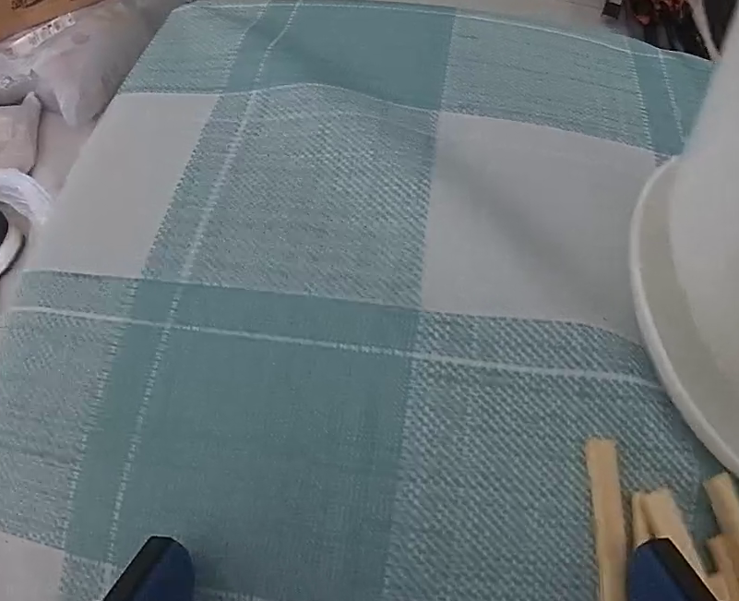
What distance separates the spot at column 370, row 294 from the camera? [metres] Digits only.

0.139

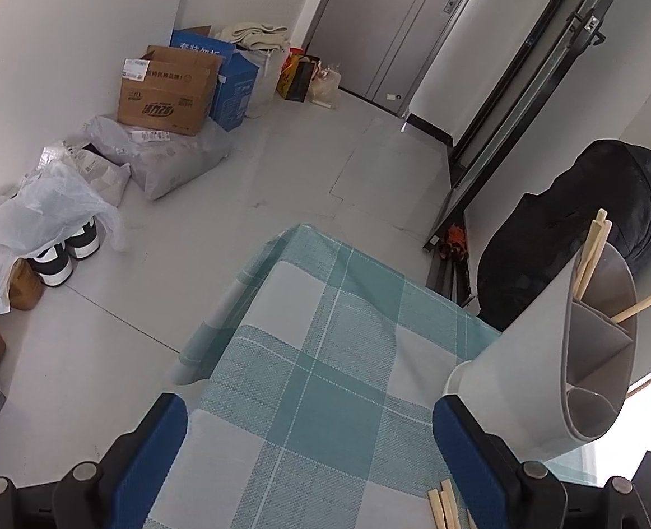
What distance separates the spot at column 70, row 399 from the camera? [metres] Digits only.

0.463

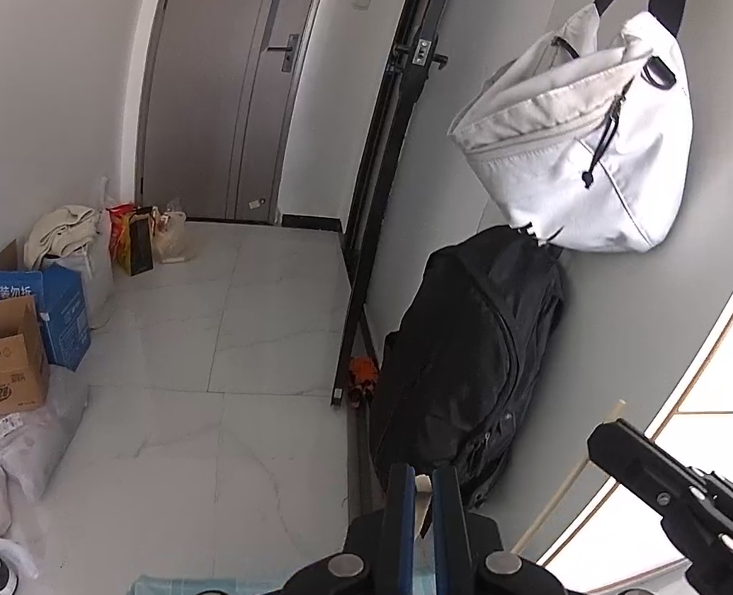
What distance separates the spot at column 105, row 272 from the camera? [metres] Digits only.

1.371

